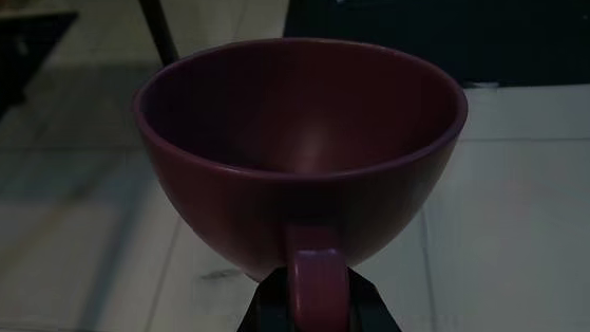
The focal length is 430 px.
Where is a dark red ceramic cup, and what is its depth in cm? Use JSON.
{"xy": [297, 150], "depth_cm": 17.9}
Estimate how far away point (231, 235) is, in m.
0.109
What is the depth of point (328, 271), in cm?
8.5
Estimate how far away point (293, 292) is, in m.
0.082
